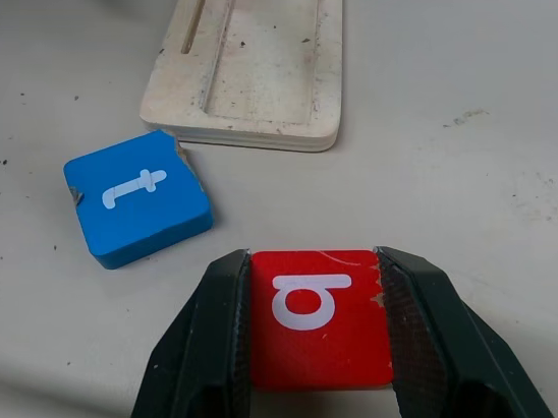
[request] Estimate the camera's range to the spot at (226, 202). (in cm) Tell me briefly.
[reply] The camera sees the spot at (226, 202) at a depth of 10.8 centimeters.
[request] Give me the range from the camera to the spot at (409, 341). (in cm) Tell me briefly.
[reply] The z-distance from the camera to the spot at (409, 341) is 7.5 centimeters.
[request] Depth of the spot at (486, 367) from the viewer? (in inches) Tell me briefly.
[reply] The spot at (486, 367) lies at roughly 2.4 inches from the camera.
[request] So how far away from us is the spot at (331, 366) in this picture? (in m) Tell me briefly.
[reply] The range from the camera to the spot at (331, 366) is 0.083 meters.
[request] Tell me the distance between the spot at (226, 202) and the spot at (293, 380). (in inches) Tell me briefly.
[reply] The distance from the spot at (226, 202) to the spot at (293, 380) is 1.9 inches.
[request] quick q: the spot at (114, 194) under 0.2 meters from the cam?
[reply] yes
